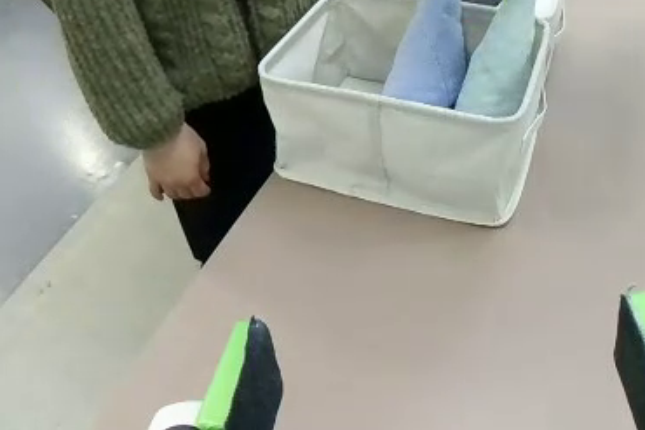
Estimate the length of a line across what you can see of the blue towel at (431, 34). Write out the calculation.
Physical span ≈ 6.6 cm
Edges: (408, 26), (463, 47)
Span in the image = √((463 − 408)² + (47 − 26)²) = 59 px
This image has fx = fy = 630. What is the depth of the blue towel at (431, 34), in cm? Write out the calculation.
Depth = focal length × physical span / span in the image = 630 × 6.6 / 59 = 70.5 cm
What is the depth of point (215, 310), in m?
0.584
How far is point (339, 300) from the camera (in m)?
0.592
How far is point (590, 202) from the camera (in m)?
0.680
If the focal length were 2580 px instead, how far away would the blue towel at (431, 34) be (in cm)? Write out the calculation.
Depth = focal length × physical span / span in the image = 2580 × 6.6 / 59 = 288.6 cm
